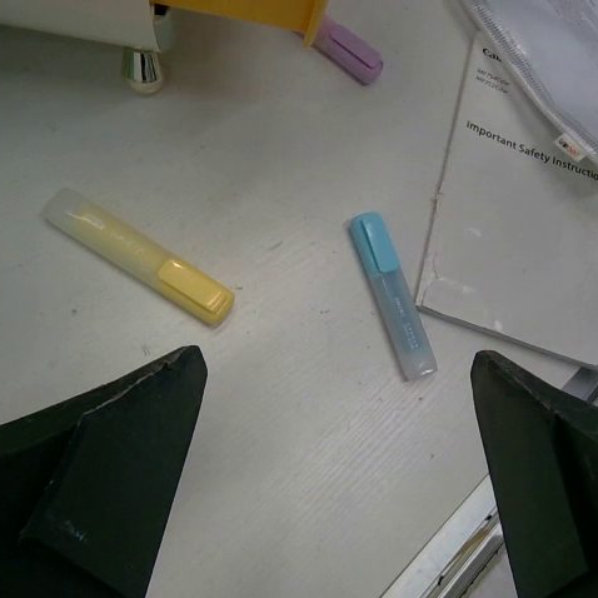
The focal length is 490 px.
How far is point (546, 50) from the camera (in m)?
0.416
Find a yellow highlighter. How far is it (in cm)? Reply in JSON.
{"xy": [69, 212], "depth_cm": 28.2}
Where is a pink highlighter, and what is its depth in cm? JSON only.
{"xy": [335, 43], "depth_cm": 36.2}
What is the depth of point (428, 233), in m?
0.361
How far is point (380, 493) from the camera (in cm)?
30.6
